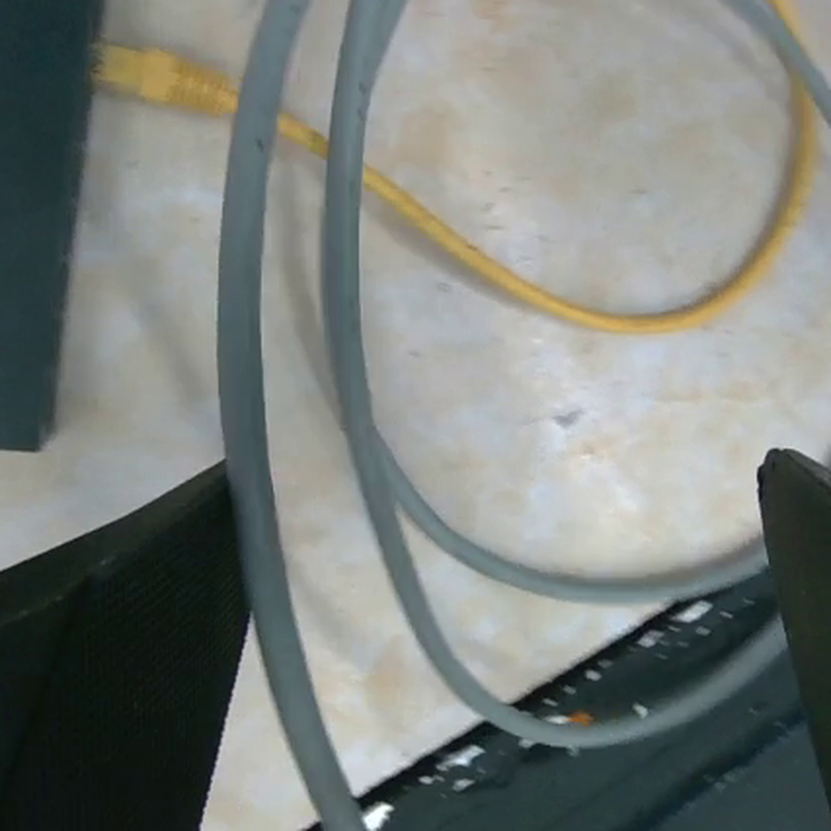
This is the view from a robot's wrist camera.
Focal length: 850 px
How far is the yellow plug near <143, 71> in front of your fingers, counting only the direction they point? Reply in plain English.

Measured along the approach axis, the fingertips are short of the yellow plug near <143, 71> by 11.3 cm.

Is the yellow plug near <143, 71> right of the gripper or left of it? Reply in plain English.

To center on the yellow plug near <143, 71>, the arm must translate left.

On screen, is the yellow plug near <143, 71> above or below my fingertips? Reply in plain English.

The yellow plug near <143, 71> appears above the fingertips in the shot.

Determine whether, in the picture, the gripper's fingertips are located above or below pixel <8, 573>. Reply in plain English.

In the picture, the gripper's fingertips are above pixel <8, 573>.

